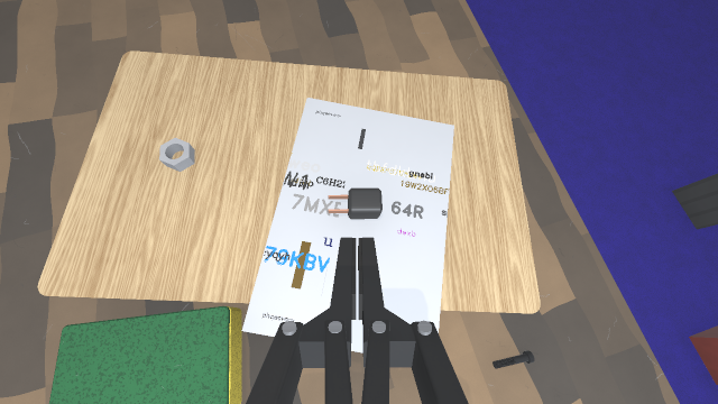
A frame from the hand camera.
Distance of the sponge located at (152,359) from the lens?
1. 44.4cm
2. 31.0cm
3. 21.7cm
3
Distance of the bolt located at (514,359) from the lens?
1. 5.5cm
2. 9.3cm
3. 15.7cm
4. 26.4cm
4
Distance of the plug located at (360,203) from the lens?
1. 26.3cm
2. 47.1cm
1
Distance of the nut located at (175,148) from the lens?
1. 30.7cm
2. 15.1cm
1
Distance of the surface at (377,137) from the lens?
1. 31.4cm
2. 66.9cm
1
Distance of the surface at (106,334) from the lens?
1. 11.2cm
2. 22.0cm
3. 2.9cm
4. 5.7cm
2
